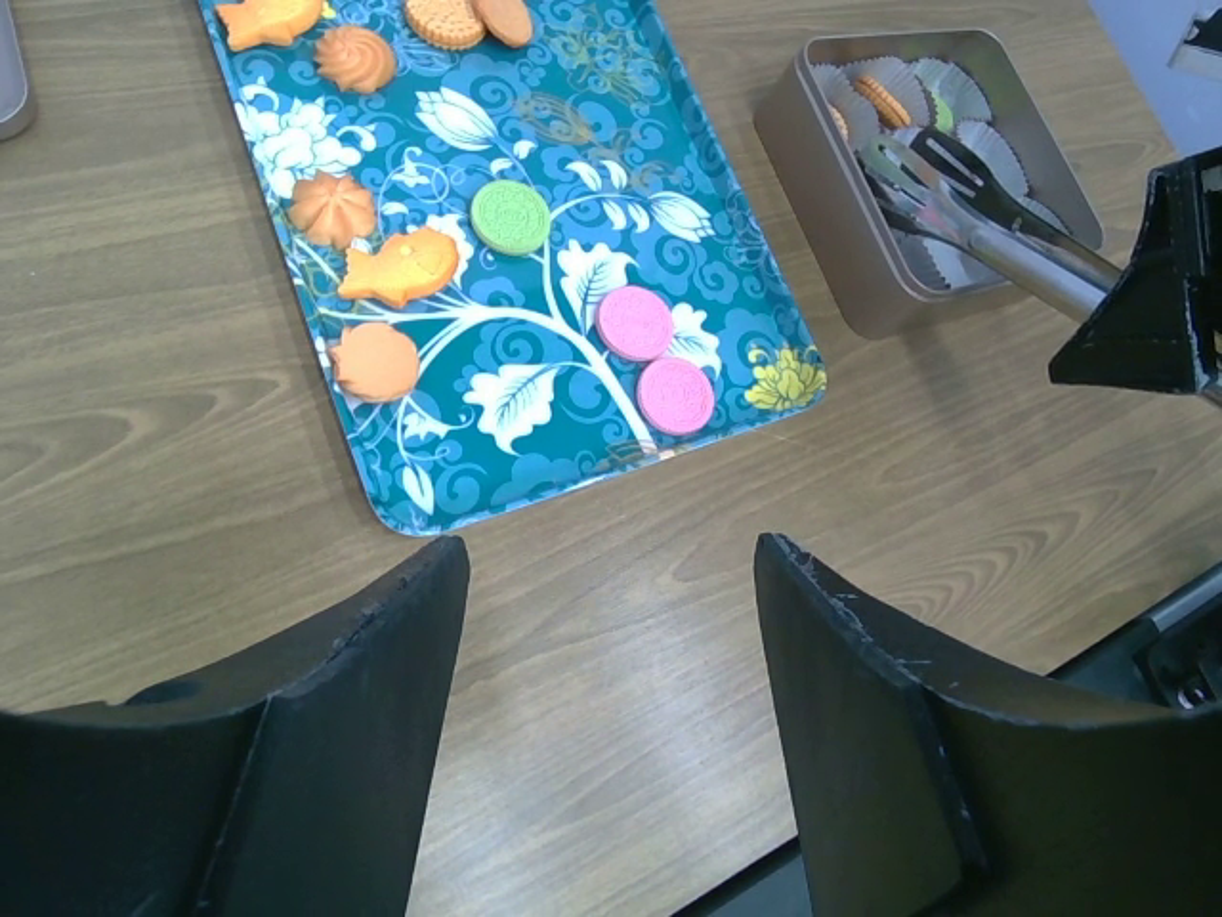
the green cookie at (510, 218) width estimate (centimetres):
4.1
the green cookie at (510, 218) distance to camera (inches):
15.8
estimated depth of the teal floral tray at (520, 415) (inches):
14.8
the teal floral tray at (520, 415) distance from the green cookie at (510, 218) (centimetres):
11.1
